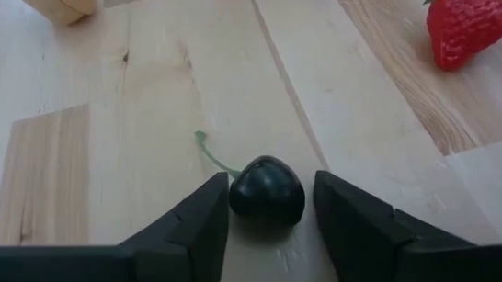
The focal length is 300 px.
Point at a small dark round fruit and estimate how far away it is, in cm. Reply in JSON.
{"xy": [267, 193], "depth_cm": 9.3}
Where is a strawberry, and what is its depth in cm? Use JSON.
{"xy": [477, 8], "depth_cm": 11.9}
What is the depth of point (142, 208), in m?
0.116
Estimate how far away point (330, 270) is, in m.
0.099
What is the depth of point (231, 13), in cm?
17.1
